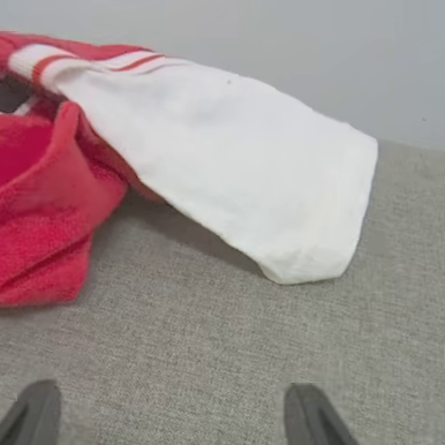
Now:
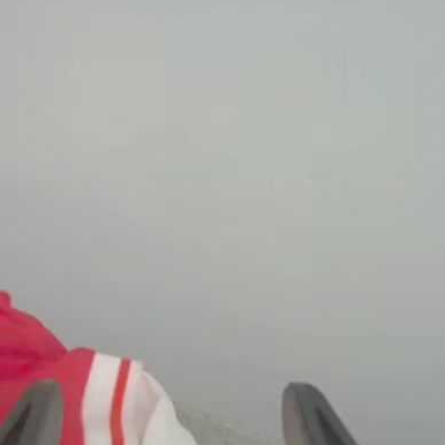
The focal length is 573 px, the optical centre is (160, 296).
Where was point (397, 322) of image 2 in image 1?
[440, 72]
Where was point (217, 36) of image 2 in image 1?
out of view
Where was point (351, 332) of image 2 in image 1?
[408, 90]
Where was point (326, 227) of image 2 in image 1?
[372, 3]
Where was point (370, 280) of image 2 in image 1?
[412, 40]
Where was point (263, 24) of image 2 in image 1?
out of view
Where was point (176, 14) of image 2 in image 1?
out of view
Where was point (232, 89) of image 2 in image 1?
out of view
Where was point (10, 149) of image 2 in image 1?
out of view
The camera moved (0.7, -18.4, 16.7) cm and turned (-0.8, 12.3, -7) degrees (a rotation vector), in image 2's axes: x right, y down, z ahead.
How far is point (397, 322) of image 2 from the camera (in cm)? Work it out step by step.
Same point in image 1: (440, 72)
Lens distortion: small
Without the rotation = (440, 72) rotated by (0.8, -12.3, 7) degrees = (324, 107)
Parallax in y = 107 - 322 = -215 px
Pixels from centre = 107 - 296 = -189 px
Depth = (focal length · move down - pixels from centre · move ahead) / parallax = (573 · (-18.4) - (-189) · 16.7) / (-215) = (-10543.2 - (-3156.3)) / (-215) = -7386.9 / (-215) = 34.4 cm
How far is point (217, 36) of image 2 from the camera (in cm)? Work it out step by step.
Same point in image 1: out of view, so can't triangulate
Estimated depth ≈ 24.8 cm
